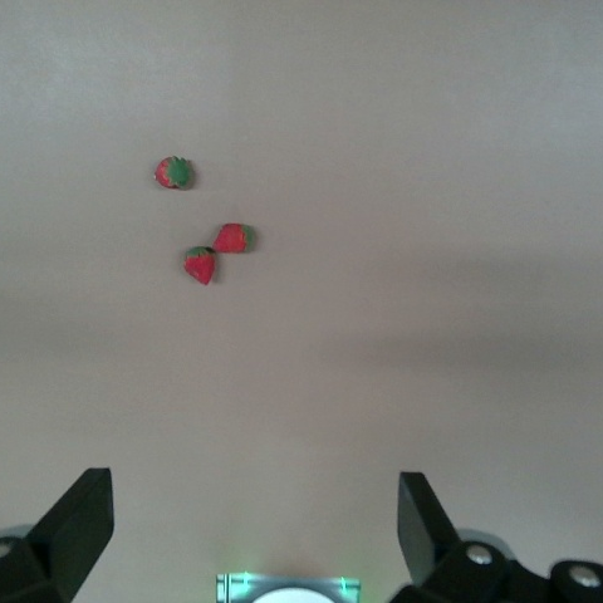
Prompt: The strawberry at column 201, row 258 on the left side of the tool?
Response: Yep

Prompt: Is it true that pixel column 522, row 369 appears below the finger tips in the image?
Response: Nope

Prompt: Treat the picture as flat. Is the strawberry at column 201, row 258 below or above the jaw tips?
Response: Above

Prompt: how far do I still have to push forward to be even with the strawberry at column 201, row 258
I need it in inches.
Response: 13.4

